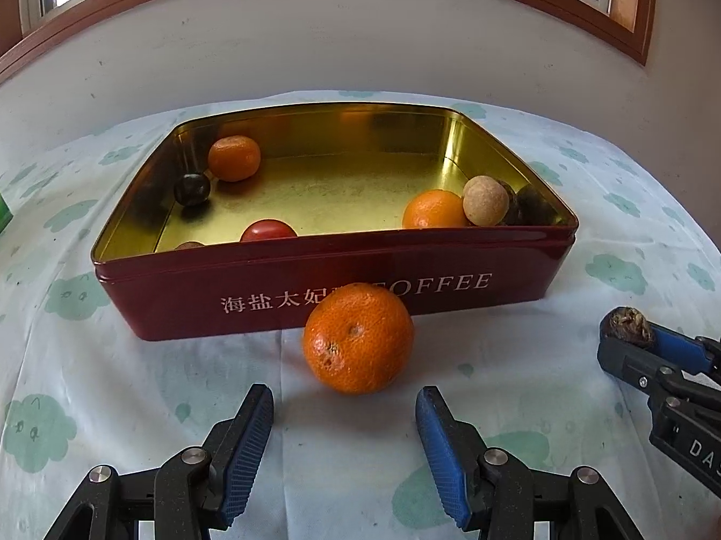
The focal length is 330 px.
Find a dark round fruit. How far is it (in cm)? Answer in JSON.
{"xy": [193, 188], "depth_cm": 20.4}
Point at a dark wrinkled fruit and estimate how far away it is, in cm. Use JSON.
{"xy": [623, 323], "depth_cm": 13.0}
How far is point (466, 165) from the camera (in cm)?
24.7
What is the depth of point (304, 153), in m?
0.261
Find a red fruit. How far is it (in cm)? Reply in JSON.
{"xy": [265, 229], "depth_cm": 15.5}
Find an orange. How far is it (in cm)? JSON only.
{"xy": [357, 338], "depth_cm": 11.2}
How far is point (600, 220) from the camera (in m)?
0.232
